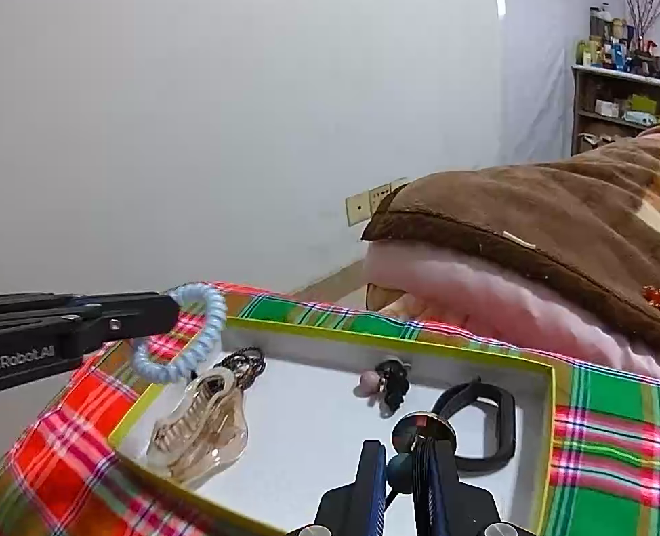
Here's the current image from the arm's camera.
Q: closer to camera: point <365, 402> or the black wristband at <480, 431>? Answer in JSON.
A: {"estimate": "black wristband at <480, 431>"}
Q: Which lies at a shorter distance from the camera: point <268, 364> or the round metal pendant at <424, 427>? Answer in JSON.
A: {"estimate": "round metal pendant at <424, 427>"}
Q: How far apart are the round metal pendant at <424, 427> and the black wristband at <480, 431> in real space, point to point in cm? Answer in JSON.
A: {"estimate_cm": 14.7}
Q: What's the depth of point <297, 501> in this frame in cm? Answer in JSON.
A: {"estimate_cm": 21.8}
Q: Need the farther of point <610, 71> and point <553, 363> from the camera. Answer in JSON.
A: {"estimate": "point <610, 71>"}
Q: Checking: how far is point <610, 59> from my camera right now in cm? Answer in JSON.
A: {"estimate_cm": 160.0}
